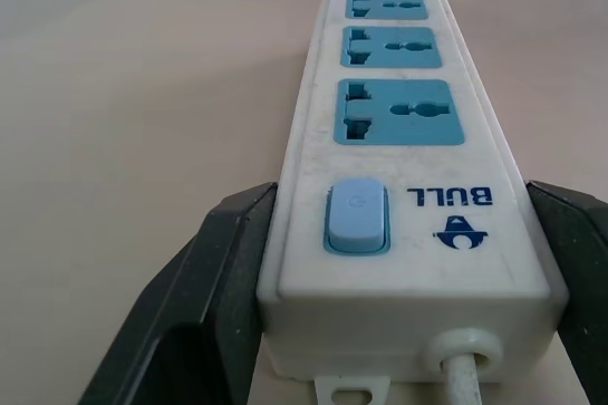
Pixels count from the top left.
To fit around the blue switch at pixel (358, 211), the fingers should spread 0.01 m.
